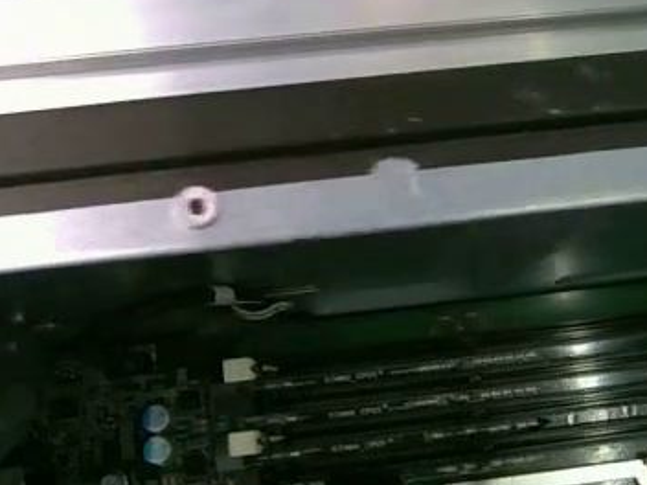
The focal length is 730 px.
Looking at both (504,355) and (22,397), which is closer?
(22,397)

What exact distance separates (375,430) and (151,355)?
72 mm

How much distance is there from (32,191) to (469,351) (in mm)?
169

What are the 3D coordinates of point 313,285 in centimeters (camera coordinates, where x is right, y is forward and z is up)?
(-0.3, 20.4, -1.2)

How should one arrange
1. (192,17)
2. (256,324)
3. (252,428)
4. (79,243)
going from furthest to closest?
(192,17) → (256,324) → (252,428) → (79,243)

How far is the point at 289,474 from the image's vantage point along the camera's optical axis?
0.713ft

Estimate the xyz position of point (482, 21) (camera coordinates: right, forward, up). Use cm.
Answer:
(6.0, 27.3, 8.4)

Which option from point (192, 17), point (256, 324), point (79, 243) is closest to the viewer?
point (79, 243)

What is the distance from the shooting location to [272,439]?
0.216 meters

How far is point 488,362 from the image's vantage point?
226 millimetres

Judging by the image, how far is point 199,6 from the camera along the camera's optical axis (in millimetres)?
274

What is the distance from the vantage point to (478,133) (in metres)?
0.085

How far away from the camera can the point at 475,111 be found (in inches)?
3.35

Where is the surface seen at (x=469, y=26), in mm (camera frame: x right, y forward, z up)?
(55, 274, 82)

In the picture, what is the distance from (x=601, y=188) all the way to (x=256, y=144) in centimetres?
4.0

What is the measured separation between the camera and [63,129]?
0.083 meters

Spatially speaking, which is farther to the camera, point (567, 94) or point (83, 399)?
point (83, 399)

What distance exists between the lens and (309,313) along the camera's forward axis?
0.226 m

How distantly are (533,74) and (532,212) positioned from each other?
17mm

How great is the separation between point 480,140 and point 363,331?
14.8 cm

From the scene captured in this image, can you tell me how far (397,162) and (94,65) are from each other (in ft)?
0.701

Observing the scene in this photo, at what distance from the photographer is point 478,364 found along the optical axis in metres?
0.226
